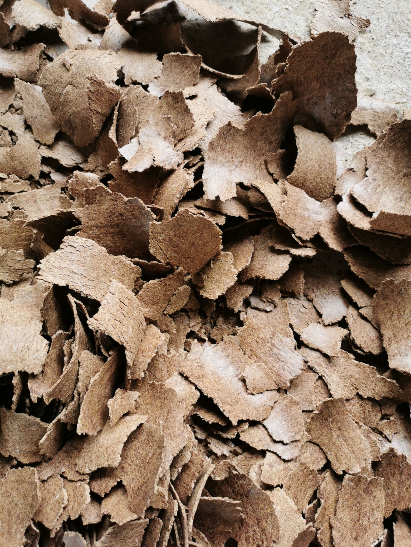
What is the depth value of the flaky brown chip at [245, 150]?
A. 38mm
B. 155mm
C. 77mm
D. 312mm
D

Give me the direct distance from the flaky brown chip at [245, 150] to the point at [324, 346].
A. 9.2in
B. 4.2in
B

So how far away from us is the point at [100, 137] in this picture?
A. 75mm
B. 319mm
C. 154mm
B

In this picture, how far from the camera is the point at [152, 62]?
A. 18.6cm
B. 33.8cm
B

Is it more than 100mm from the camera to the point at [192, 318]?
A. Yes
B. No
A

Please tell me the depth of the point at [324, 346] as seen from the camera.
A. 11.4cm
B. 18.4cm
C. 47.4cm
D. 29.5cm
D

